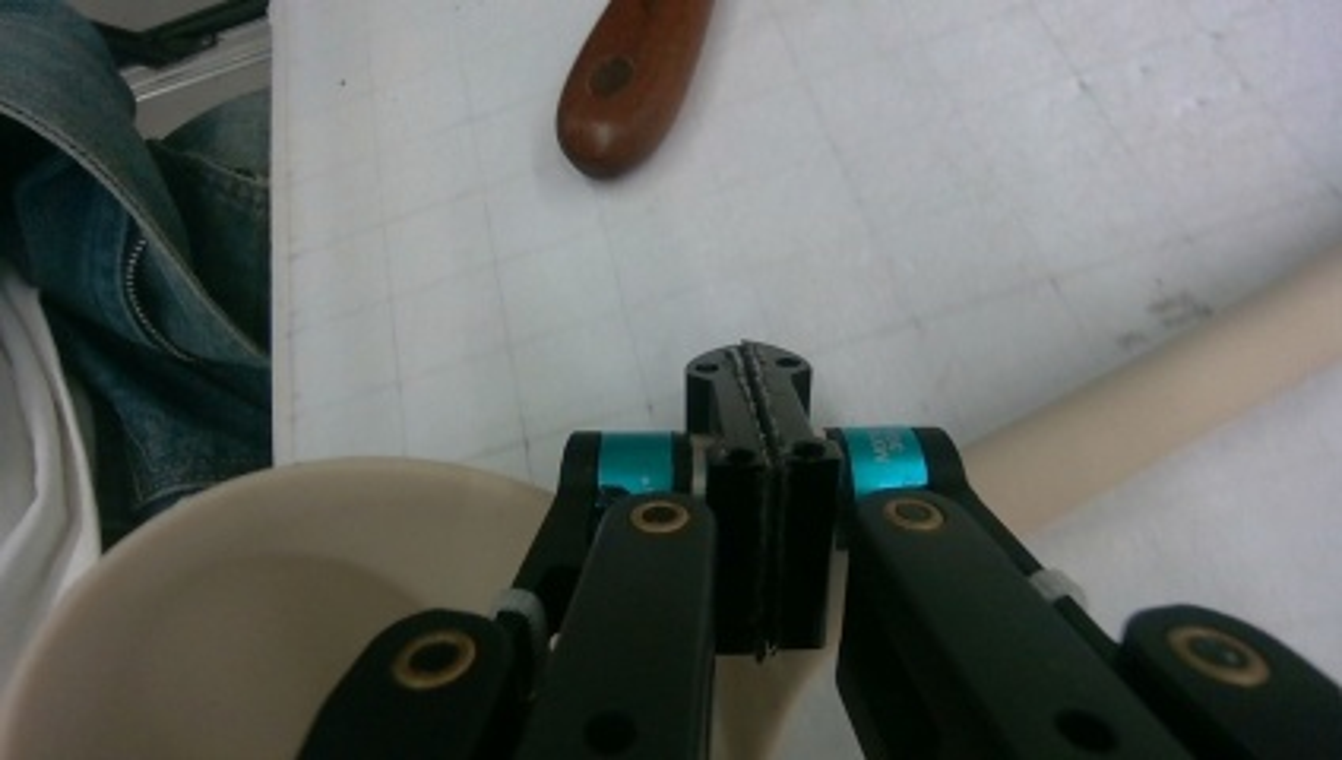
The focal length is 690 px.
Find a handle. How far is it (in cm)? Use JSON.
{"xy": [628, 87], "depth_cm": 13.4}
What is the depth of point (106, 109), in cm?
20.2
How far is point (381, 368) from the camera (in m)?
0.14
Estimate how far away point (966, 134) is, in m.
0.13
